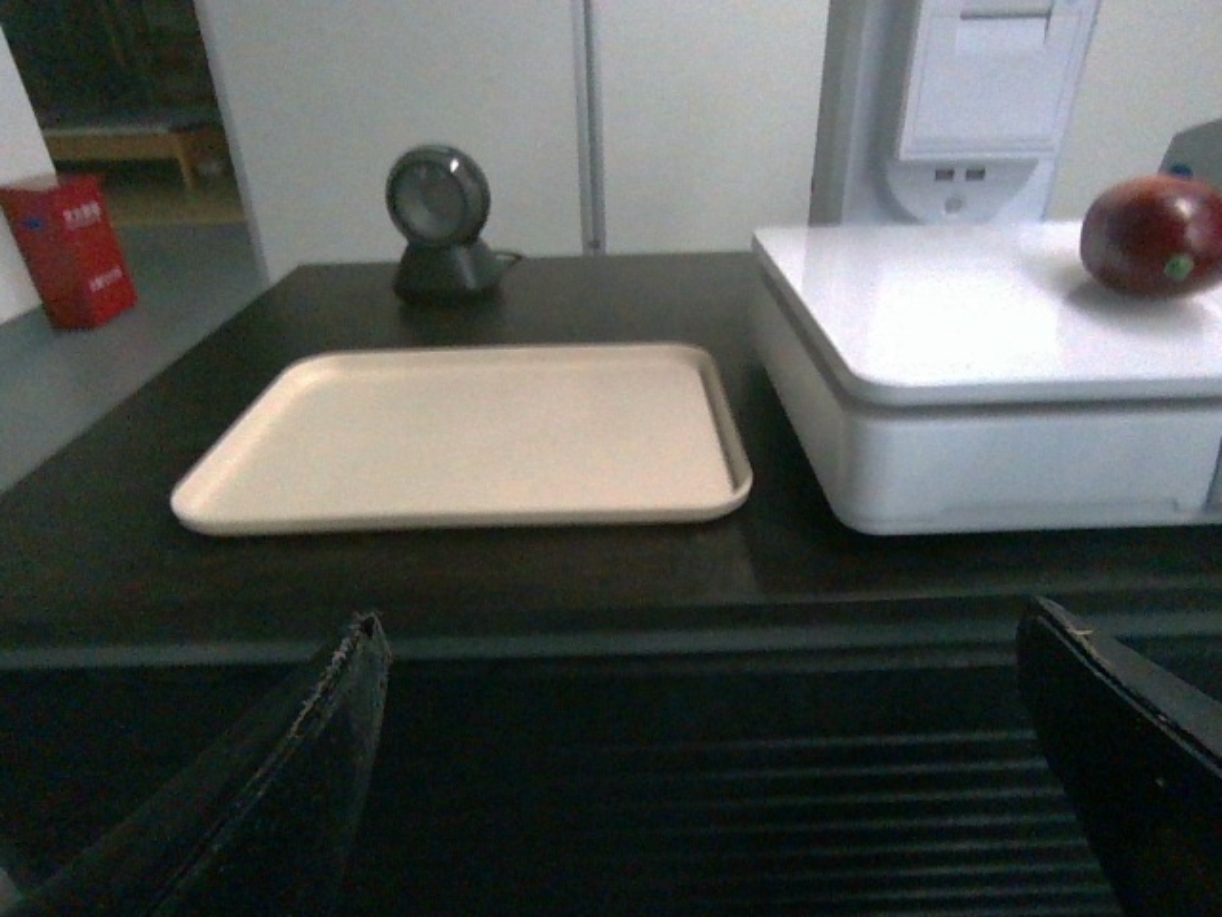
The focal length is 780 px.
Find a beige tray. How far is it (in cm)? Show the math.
Position in the image: (617, 430)
Endpoints: (214, 445), (733, 429)
Apparent size = sqrt((733 - 214)**2 + (445 - 429)**2) = 519 px
True size ~ 30.6 cm
Distance = focal length * true size / apparent size = 780 * 30.6 / 519 = 46.0 cm
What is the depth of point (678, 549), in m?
0.371
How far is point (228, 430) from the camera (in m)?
0.465
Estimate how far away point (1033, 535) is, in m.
0.363
